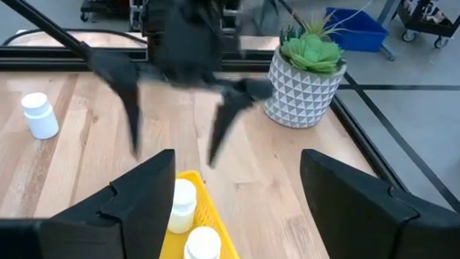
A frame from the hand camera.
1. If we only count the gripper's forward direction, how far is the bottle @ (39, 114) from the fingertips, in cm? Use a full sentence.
The approach depth from the fingertips to the bottle @ (39, 114) is about 32.1 centimetres.
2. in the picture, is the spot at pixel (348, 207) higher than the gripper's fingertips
No.
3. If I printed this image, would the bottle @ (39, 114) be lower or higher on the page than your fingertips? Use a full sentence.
The bottle @ (39, 114) is higher in the image.
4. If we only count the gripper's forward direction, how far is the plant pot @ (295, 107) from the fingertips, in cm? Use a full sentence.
The approach depth from the fingertips to the plant pot @ (295, 107) is about 39.7 centimetres.
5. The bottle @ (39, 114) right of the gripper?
no
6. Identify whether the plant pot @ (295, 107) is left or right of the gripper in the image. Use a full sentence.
In this image, the plant pot @ (295, 107) sits on the gripper's right.
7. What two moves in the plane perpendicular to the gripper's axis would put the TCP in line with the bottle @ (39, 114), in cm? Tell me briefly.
Move 27.5 centimetres left and 10.5 centimetres down.
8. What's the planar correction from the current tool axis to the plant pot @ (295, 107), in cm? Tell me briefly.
Move the gripper 14.5 centimetres right and 12.2 centimetres down.
